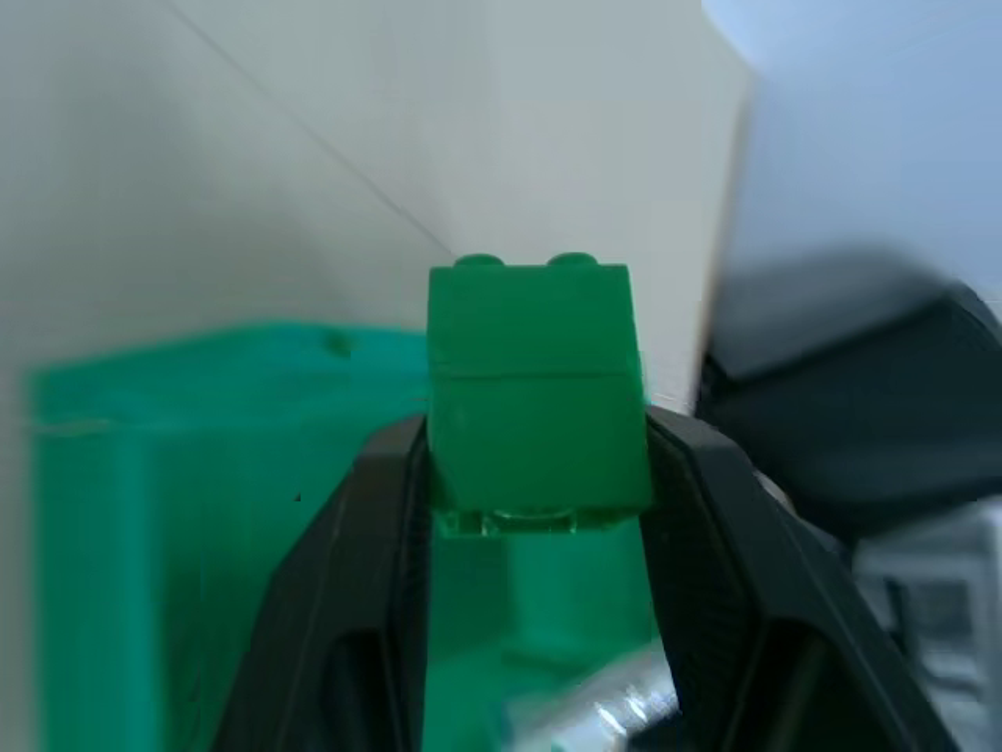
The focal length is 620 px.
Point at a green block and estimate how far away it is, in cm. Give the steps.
Position in the image: (534, 359)
Edges: (532, 266), (542, 531)
Apparent size = sqrt((542 - 532)^2 + (531 - 266)^2) = 265 px
True size: about 4.0 cm
Distance from the camera = focal length * true size / apparent size = 620 * 4.0 / 265 = 9.4 cm
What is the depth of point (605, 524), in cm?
8.6
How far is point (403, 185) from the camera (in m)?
0.297
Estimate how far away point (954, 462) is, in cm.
82.1
